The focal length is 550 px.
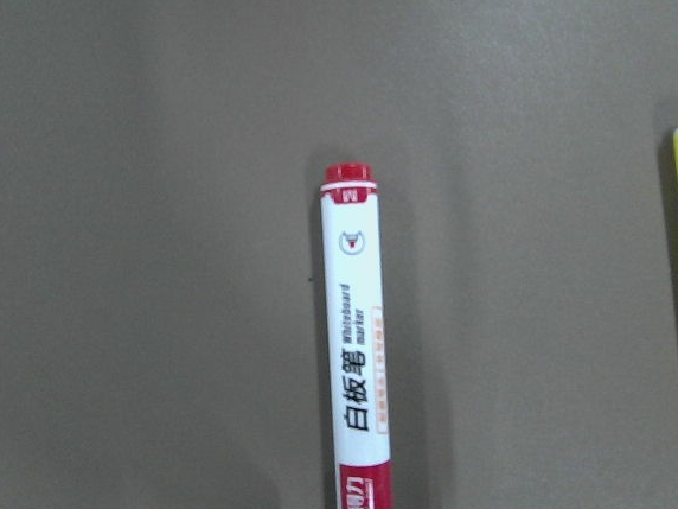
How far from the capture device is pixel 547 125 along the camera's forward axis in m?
0.162

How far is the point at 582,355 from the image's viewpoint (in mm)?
159

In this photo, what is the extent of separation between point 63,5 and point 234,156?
0.067 m

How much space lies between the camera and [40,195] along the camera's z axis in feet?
0.519

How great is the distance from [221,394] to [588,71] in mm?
142

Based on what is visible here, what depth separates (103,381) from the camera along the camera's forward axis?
15.6 cm

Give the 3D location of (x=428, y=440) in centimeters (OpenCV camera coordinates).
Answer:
(2.6, 5.3, 15.7)

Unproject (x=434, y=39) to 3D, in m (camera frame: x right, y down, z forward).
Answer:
(0.028, -0.063, 0.163)

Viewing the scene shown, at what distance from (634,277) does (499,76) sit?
7.0cm

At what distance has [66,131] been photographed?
0.159 metres

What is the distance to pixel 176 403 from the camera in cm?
15.6

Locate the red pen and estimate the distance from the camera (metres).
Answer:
(355, 331), 0.144 metres

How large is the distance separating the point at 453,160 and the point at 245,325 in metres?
0.077

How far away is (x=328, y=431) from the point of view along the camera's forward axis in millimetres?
157

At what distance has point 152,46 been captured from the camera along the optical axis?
0.161 meters
